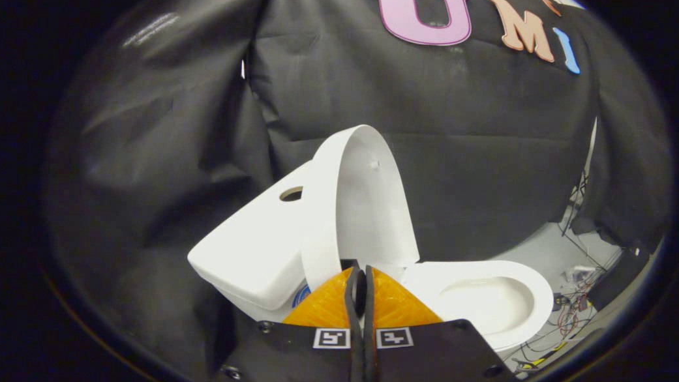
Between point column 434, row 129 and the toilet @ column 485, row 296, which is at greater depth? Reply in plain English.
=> The farther one is point column 434, row 129.
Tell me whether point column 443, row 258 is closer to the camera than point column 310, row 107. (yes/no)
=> no
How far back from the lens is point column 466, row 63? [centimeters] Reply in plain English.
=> Looks like 42.2 centimeters.
